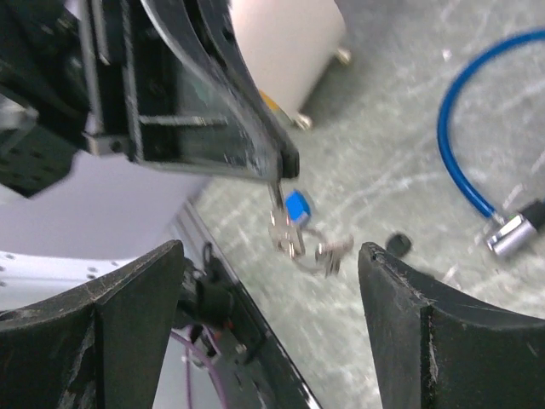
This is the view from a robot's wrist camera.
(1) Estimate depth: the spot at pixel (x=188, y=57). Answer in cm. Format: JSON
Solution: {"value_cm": 16.0}
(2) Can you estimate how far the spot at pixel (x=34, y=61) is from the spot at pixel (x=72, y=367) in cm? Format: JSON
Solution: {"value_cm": 21.9}
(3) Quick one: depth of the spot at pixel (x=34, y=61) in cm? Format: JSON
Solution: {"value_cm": 22.5}
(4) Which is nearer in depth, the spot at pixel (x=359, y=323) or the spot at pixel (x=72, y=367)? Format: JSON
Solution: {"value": "spot at pixel (x=72, y=367)"}
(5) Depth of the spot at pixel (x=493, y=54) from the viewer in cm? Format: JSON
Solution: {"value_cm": 42.3}
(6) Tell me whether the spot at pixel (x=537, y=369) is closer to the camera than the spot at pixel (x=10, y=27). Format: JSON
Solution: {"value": true}
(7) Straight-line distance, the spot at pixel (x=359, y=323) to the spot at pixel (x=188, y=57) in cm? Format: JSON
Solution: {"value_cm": 35.5}
